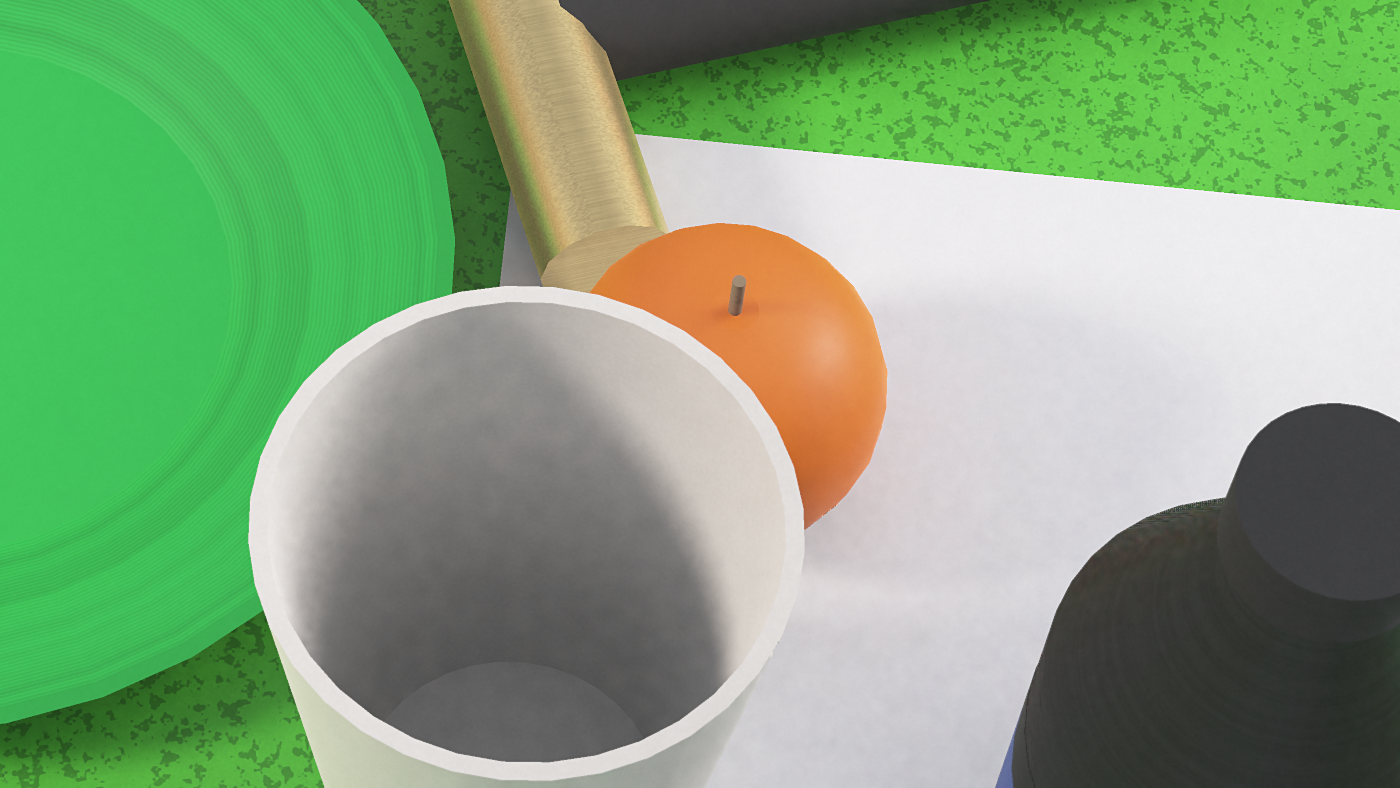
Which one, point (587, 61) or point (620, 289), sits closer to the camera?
point (620, 289)

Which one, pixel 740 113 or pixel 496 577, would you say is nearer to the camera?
pixel 496 577

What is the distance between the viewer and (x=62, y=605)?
70.8 centimetres

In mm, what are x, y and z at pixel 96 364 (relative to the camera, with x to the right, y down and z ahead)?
(-116, -6, 741)

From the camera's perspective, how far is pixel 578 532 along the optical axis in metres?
0.68

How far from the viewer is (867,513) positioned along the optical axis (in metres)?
0.74

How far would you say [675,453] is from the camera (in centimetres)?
64.4

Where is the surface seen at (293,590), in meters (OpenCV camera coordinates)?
(-0.066, 0.032, 0.628)

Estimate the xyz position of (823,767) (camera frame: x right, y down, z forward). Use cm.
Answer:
(2.3, 6.9, 71.3)

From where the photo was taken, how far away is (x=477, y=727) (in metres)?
0.71

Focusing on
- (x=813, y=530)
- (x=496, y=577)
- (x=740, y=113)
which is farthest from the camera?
(x=740, y=113)

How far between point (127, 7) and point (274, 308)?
2.94 inches

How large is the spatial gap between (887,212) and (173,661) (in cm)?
17.5

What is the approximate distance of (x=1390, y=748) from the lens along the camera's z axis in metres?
0.55

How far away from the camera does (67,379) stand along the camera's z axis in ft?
2.42

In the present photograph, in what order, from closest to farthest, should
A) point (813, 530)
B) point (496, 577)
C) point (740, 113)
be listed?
point (496, 577), point (813, 530), point (740, 113)

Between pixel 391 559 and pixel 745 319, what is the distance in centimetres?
7.8

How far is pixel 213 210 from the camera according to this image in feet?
2.49

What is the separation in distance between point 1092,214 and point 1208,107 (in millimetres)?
38

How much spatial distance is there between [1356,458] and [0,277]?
0.32 meters

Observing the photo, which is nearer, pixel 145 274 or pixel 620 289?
pixel 620 289

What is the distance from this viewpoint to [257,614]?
28.44 inches

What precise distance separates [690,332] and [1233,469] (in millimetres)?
122
